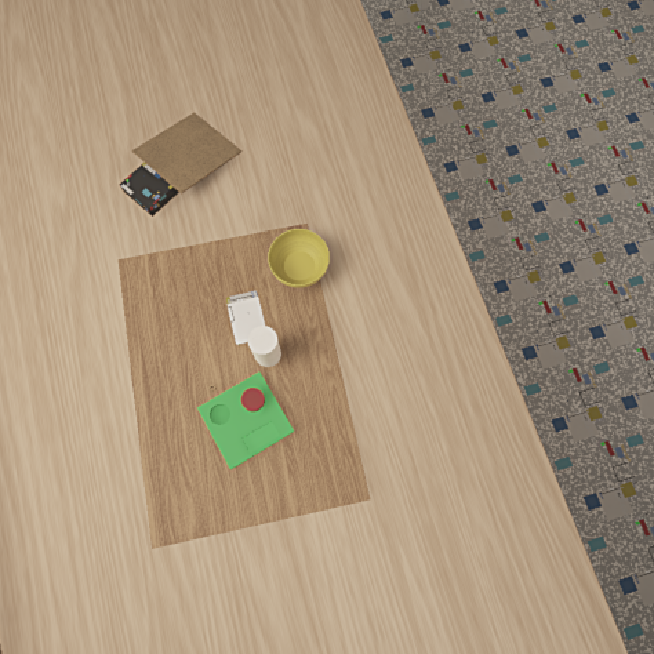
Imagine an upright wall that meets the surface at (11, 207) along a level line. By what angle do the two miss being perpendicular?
0°
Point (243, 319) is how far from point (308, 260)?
15.4 cm
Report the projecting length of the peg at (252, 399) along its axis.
1.3 cm
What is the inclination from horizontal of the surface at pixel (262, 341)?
0°
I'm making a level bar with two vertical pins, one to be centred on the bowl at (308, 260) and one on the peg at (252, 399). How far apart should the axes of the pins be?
24.6 cm
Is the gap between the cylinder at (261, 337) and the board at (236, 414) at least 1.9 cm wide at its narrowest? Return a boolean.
false
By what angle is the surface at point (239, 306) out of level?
0°
